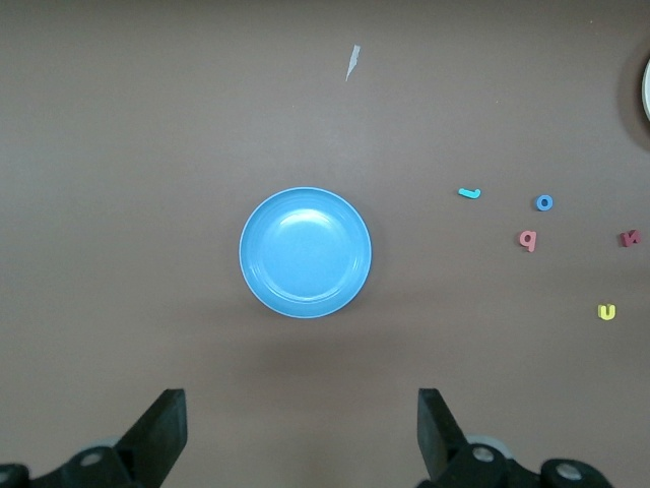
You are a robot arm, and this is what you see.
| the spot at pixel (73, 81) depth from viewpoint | 58 cm |
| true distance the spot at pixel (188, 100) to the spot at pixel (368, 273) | 37 cm |
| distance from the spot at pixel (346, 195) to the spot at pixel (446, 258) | 19 cm |
